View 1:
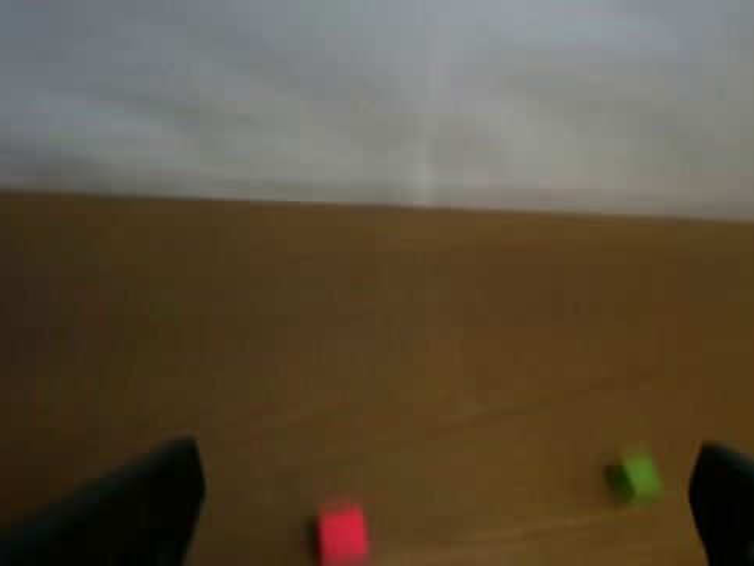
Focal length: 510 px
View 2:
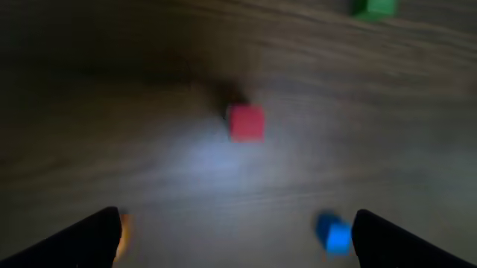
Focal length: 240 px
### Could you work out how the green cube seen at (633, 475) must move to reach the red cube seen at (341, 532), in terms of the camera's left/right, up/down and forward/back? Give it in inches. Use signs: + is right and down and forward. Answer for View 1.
(-8.2, 0.2, -3.2)

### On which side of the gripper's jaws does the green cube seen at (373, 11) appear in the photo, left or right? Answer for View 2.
right

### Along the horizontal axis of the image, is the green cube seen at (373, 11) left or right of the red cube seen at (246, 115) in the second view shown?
right

